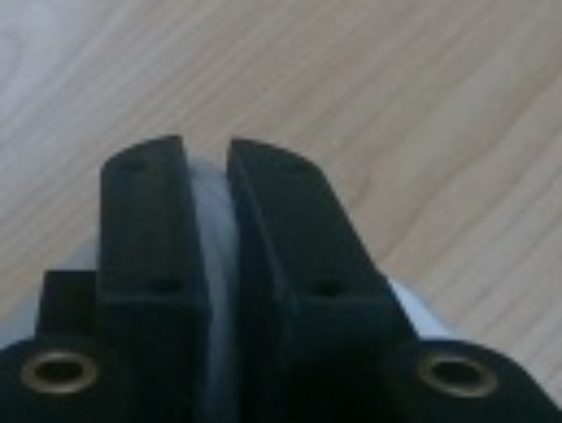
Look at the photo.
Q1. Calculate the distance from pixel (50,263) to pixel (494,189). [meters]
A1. 0.132 meters

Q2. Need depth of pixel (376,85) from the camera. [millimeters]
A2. 285 millimeters

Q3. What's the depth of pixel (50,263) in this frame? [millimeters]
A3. 226 millimeters

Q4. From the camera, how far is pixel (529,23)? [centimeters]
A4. 31.8 centimeters

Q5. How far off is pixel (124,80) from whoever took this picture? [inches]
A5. 10.0 inches

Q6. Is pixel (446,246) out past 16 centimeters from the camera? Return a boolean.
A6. true

